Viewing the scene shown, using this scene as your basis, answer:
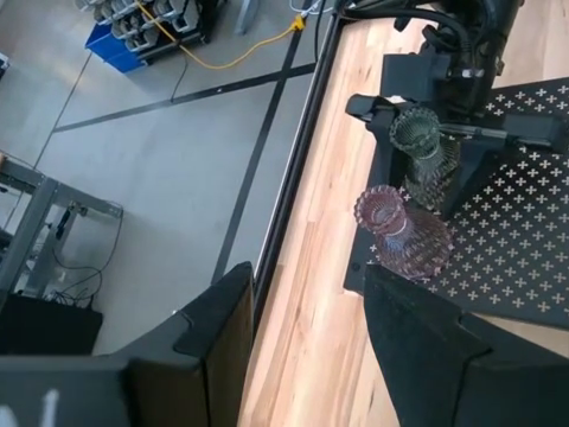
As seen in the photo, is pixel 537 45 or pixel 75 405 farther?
pixel 537 45

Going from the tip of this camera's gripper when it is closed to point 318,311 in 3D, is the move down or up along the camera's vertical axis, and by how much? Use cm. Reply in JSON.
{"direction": "down", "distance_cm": 12.0}

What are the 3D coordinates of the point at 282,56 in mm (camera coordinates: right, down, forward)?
(-12, -971, 2376)

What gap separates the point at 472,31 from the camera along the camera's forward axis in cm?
30.6

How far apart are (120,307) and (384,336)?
97.53 inches

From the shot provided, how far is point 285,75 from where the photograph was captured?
2.290 metres

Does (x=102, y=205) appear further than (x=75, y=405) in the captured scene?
Yes

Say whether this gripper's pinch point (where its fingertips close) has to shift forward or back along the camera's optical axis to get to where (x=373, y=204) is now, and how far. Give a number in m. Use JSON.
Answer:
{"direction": "forward", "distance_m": 0.194}

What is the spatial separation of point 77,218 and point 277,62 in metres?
1.929

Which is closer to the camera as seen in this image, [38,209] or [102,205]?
[38,209]

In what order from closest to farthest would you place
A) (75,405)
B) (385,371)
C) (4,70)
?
1. (75,405)
2. (385,371)
3. (4,70)

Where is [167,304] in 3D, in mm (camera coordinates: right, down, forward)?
(-635, 493, 2060)

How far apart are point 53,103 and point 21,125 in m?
0.663

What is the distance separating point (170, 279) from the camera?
2.127 meters

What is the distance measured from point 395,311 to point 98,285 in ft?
8.922

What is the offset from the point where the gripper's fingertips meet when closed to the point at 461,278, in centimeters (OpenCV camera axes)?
(14.4, 3.5, 22.0)

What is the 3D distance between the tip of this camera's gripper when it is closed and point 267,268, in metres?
0.511

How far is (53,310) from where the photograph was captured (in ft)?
6.687

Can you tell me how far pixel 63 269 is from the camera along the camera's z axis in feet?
8.668

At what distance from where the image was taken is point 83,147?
3572mm

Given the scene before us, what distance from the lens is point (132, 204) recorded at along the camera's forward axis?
267.9 cm

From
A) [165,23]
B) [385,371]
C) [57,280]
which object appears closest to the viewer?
[385,371]

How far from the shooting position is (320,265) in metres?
0.577

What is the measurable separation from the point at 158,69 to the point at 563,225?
3.530 meters

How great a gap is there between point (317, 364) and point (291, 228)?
0.218 metres

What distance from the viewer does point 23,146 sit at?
436.7 centimetres

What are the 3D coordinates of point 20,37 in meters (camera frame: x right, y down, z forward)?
(-3.602, -2.403, 5.118)
